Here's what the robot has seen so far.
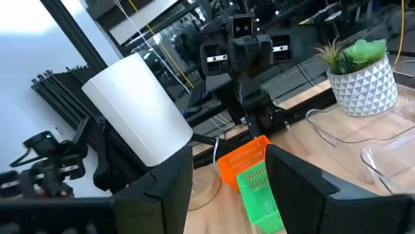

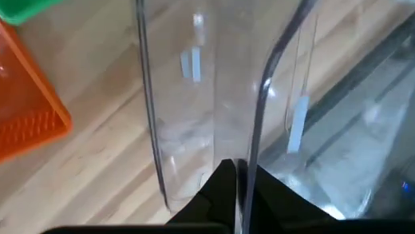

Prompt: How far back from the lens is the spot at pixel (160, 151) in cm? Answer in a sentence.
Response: Seen from the camera, the spot at pixel (160, 151) lies at a depth of 37.8 centimetres.

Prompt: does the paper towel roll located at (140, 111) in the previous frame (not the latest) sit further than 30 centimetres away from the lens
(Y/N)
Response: Y

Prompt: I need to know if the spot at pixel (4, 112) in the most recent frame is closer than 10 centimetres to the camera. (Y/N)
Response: N

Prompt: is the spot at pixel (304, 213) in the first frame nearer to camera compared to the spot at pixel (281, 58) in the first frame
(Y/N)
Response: Y

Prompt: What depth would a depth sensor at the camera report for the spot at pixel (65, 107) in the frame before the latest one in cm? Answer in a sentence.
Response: The camera's distance to the spot at pixel (65, 107) in the frame before the latest one comes out to 254.4 centimetres.

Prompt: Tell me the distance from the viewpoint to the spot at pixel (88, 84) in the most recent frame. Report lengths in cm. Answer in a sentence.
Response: The distance between the lens and the spot at pixel (88, 84) in the most recent frame is 30.3 centimetres.

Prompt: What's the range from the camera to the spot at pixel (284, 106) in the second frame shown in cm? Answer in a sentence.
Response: From where the picture was taken, the spot at pixel (284, 106) in the second frame shown is about 43.3 centimetres away.

